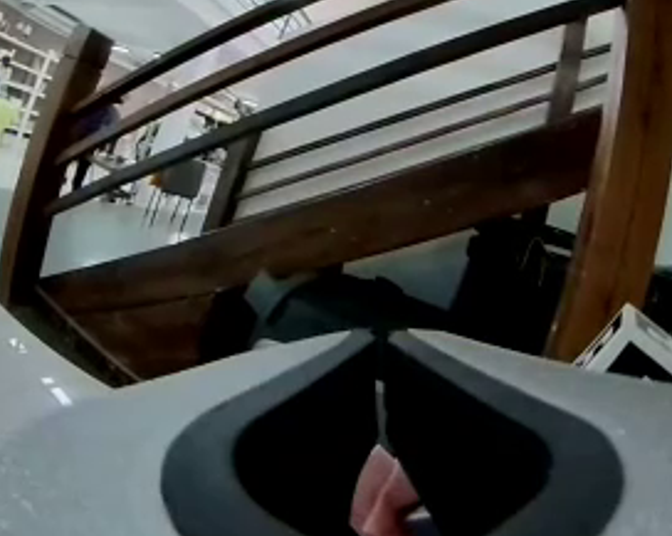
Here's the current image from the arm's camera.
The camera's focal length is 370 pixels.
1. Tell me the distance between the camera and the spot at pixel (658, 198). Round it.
0.6 m
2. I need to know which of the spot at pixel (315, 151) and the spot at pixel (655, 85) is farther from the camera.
the spot at pixel (315, 151)
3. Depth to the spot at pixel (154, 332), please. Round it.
1.3 m
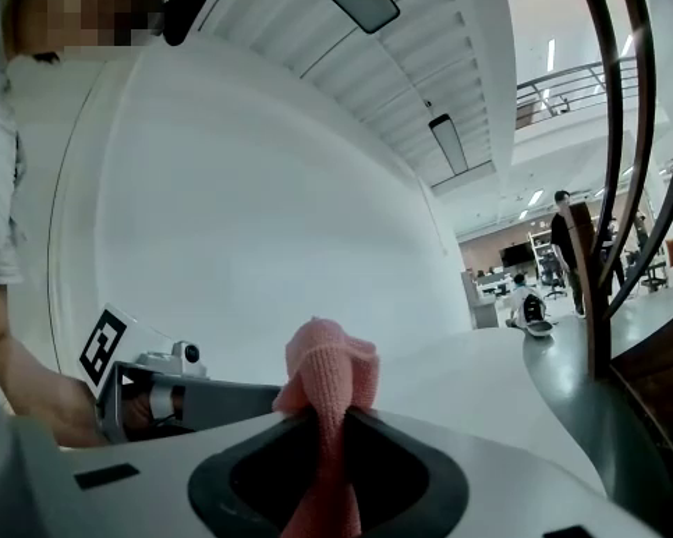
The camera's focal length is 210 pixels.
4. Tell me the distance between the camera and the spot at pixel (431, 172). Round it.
2.8 m
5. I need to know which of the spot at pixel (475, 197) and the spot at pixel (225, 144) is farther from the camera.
the spot at pixel (475, 197)
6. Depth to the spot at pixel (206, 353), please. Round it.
0.4 m
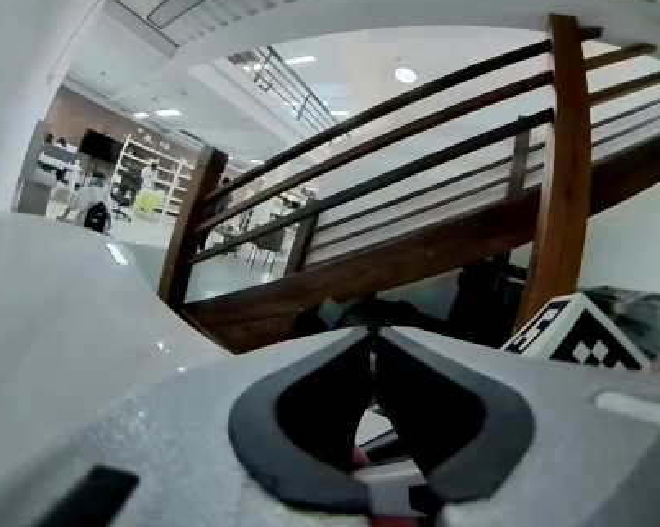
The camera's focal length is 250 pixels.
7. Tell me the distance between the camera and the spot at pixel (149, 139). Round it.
4.9 m
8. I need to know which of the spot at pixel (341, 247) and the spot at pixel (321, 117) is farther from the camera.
the spot at pixel (321, 117)
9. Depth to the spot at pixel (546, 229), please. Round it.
0.6 m
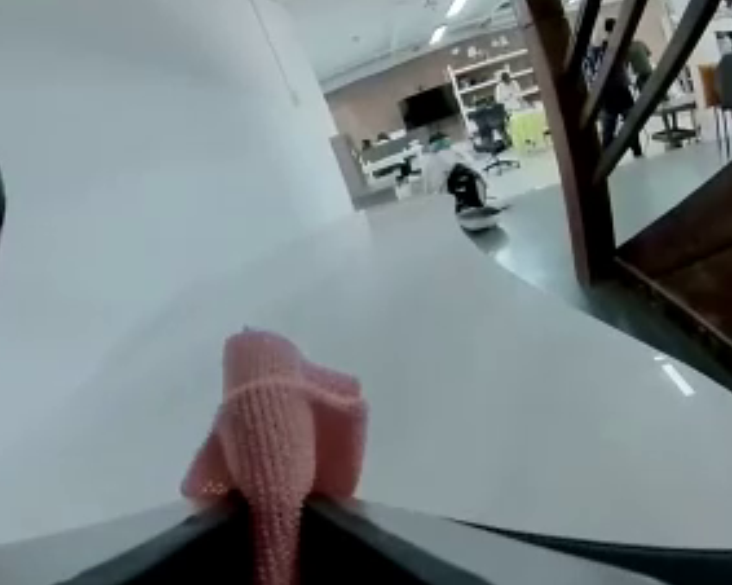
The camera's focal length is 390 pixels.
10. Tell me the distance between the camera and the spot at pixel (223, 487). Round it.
0.1 m
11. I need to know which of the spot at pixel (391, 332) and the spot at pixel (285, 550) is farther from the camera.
the spot at pixel (391, 332)
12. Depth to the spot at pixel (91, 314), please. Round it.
0.5 m
